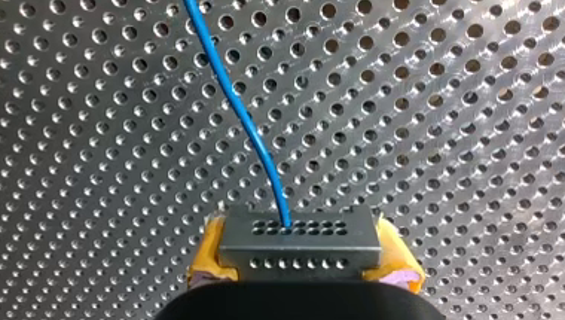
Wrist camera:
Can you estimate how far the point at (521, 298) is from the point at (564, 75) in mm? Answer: 182 mm
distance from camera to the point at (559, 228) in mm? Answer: 308 mm
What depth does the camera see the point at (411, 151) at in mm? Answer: 292 mm
